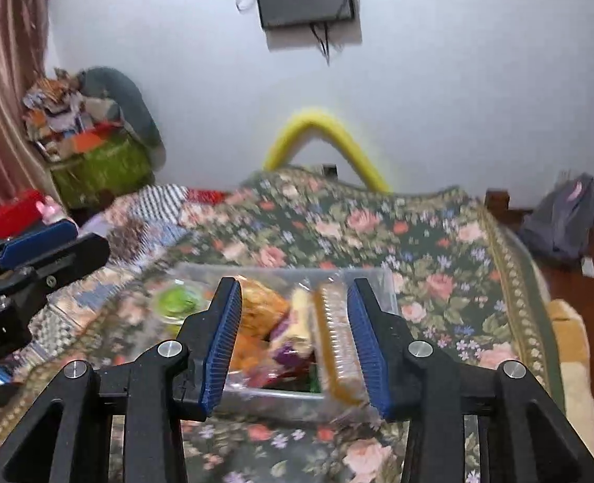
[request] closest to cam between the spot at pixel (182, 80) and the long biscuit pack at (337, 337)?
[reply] Of the spot at pixel (182, 80) and the long biscuit pack at (337, 337), the one in front from the camera's view is the long biscuit pack at (337, 337).
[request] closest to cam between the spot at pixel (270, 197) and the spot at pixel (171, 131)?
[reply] Of the spot at pixel (270, 197) and the spot at pixel (171, 131), the one in front from the camera's view is the spot at pixel (270, 197).
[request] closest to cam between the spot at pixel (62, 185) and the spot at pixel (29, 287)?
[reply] Of the spot at pixel (62, 185) and the spot at pixel (29, 287), the one in front from the camera's view is the spot at pixel (29, 287).
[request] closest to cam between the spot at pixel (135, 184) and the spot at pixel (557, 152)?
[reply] Of the spot at pixel (135, 184) and the spot at pixel (557, 152), the one in front from the camera's view is the spot at pixel (557, 152).
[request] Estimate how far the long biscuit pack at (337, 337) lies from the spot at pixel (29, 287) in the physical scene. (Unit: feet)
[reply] A straight line from the spot at pixel (29, 287) to the long biscuit pack at (337, 337) would be 0.7 feet long.
